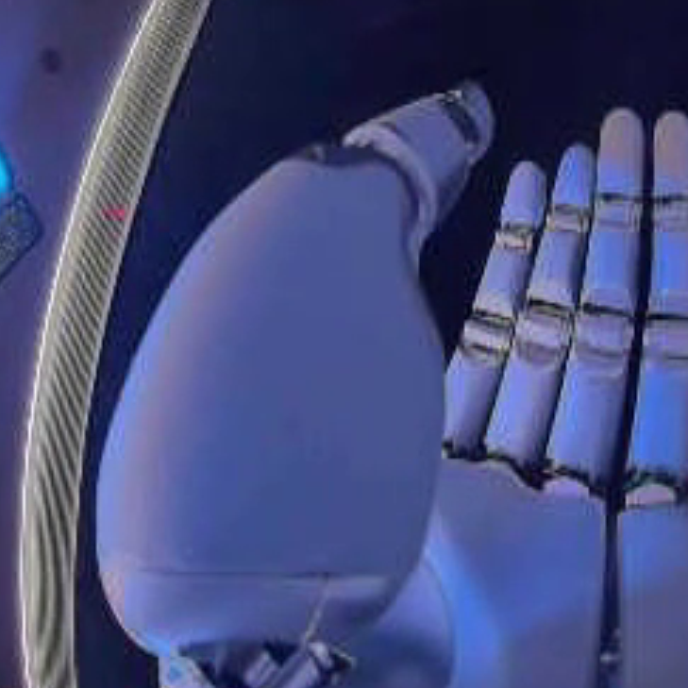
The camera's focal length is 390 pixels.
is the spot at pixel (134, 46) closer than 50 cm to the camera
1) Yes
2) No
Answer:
2) No
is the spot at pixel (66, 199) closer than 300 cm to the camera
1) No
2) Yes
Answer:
2) Yes
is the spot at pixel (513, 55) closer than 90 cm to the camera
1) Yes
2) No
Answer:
1) Yes
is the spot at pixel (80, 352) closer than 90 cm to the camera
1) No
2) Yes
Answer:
1) No
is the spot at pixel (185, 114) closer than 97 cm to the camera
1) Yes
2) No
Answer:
2) No
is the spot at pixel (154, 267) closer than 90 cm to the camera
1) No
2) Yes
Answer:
1) No
